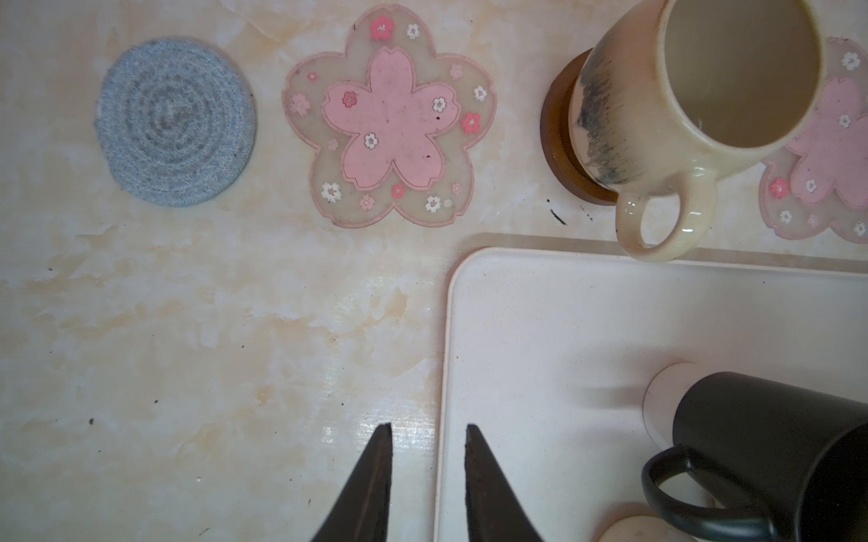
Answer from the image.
What translation, sideways and vertical only, points the jaws at the black cup @ (x=770, y=450)? right: 17.1 centimetres / down: 5.7 centimetres
offset fingertips→the dark brown coaster @ (x=557, y=137), gripper frame, all three axes right: 9.7 centimetres / up: 6.7 centimetres / forward: 17.5 centimetres
What's the camera's distance to the black cup @ (x=770, y=450)? about 15.1 centimetres
